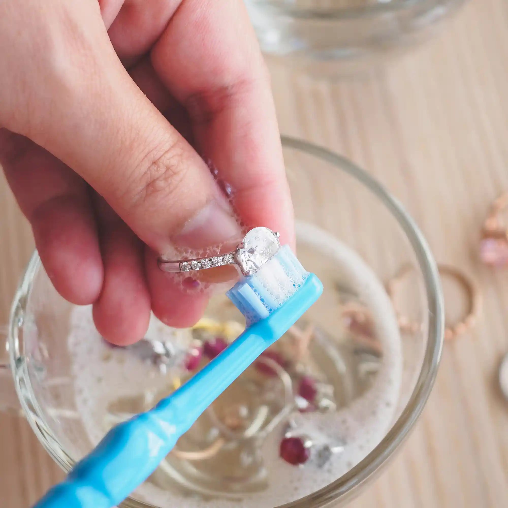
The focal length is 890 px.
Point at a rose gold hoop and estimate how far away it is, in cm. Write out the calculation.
Pixel: (450, 328)
Edges: (388, 295), (480, 307)
Apparent size = sqrt((480 - 388)^2 + (307 - 295)^2) = 93 px
True size: about 2.1 cm
Depth = focal length * true size / apparent size = 890 * 2.1 / 93 = 20.1 cm
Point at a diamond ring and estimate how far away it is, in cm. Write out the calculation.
Pixel: (238, 257)
Edges: (163, 270), (280, 243)
Apparent size = sqrt((280 - 163)^2 + (270 - 243)^2) = 120 px
True size: about 2.0 cm
Depth = focal length * true size / apparent size = 890 * 2.0 / 120 = 14.8 cm
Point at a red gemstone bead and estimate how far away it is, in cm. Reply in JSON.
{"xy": [266, 366], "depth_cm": 19.4}
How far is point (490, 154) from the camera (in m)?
0.22
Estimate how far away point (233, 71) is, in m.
0.16
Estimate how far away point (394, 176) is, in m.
0.22
